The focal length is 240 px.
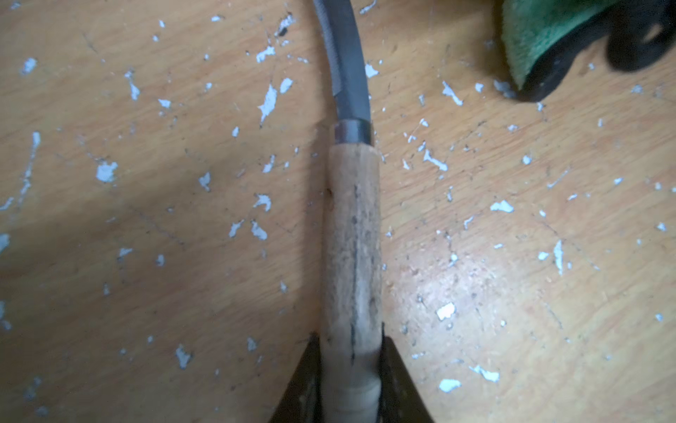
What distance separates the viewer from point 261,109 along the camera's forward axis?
10.1 centimetres

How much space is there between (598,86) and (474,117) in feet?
0.20

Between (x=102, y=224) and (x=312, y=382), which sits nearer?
(x=312, y=382)

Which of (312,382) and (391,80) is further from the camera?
(391,80)

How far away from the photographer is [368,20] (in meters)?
0.10

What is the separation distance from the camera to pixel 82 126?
3.89 inches

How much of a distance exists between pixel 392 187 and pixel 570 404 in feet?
0.39

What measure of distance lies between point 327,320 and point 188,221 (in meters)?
0.07

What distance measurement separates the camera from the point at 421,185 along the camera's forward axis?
0.10m

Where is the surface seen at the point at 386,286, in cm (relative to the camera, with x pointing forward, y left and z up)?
(10.1, -1.7, -2.9)

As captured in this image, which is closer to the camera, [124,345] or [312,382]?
[312,382]

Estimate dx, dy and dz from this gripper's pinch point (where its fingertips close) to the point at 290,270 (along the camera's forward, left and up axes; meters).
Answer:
(0.005, 0.024, 0.028)

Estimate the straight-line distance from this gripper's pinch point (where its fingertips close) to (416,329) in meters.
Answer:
0.03

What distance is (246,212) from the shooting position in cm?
10.0

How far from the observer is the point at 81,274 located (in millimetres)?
97

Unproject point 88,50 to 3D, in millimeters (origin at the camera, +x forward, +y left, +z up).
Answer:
(100, 108, 64)

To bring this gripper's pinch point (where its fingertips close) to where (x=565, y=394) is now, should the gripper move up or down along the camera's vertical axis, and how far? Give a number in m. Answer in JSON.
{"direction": "down", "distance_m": 0.023}

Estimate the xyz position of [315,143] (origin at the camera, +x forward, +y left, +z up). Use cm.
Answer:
(10.2, 1.3, 2.8)

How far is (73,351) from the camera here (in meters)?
0.10

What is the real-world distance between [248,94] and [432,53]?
0.268ft

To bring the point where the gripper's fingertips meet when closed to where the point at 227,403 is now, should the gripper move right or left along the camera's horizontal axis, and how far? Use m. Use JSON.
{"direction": "left", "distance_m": 0.049}

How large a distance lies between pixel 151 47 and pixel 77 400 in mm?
140

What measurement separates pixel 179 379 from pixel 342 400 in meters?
0.07

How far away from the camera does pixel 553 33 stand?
8.9 cm

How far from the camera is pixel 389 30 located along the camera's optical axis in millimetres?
104
